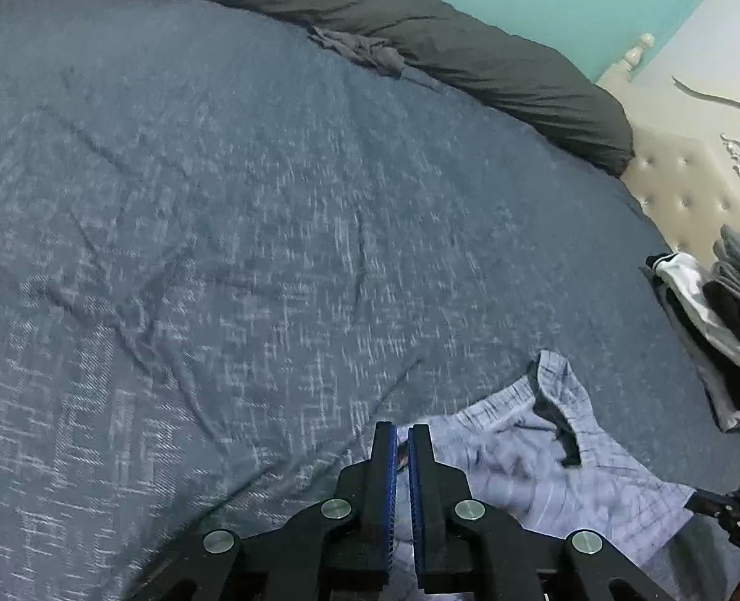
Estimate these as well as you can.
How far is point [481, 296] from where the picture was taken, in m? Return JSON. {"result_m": 0.331}
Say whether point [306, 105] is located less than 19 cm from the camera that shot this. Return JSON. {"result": false}
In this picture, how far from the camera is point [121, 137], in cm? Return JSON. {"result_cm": 24.6}
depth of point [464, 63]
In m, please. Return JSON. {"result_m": 0.745}
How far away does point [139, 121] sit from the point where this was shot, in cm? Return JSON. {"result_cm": 26.6}
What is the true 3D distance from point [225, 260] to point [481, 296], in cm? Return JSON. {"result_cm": 21.7}
